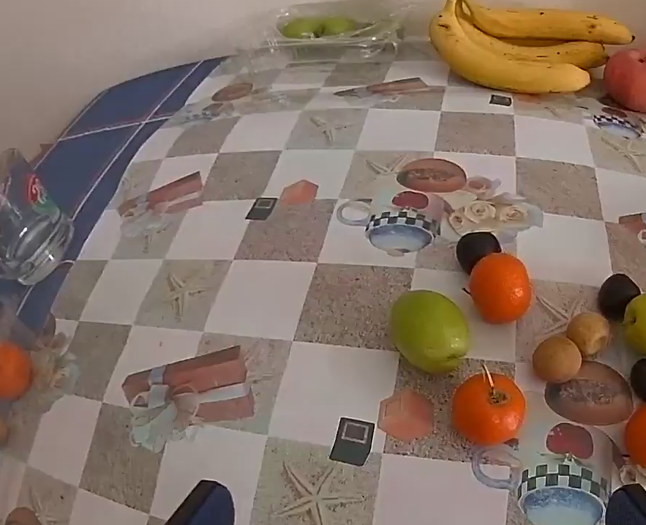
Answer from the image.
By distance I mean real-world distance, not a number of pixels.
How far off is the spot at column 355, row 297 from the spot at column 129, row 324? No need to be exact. 17 cm
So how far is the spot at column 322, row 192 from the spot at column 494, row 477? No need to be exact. 24 cm
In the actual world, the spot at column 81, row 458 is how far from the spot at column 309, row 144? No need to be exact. 31 cm
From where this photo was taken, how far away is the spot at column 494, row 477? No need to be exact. 19 cm
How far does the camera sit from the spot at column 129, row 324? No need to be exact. 32 cm
